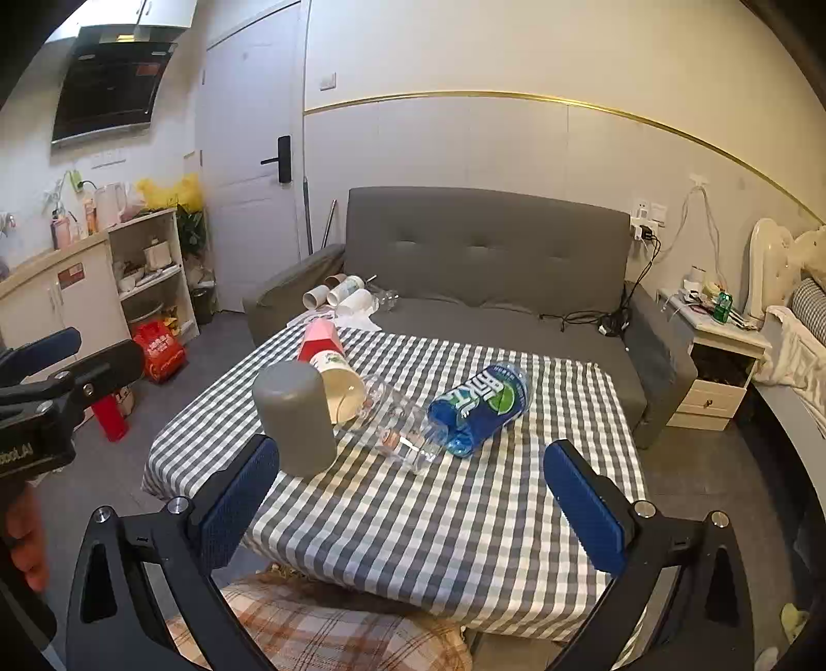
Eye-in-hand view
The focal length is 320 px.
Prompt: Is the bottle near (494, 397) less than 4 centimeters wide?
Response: No.

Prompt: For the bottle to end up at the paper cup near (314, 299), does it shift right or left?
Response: Left.

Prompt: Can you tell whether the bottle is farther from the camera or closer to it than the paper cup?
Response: Closer.

